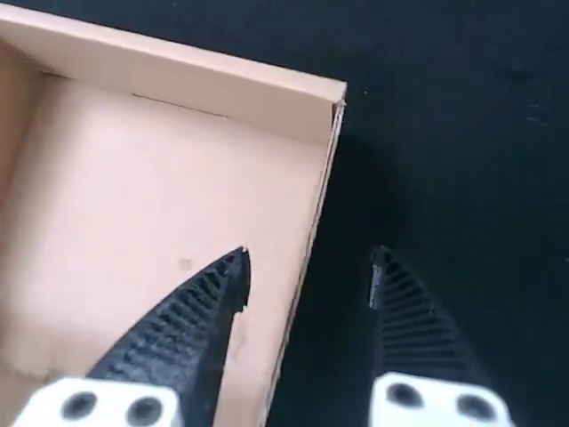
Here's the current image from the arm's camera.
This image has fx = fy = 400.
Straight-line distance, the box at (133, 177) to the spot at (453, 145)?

5.8 inches

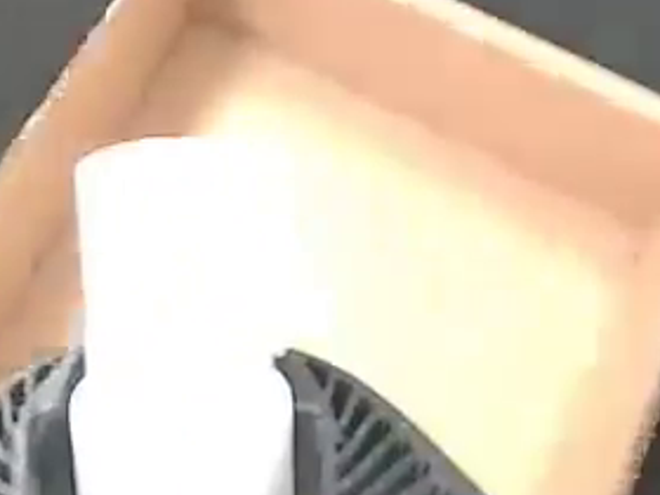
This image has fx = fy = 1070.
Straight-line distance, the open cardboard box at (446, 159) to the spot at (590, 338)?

2.6 inches

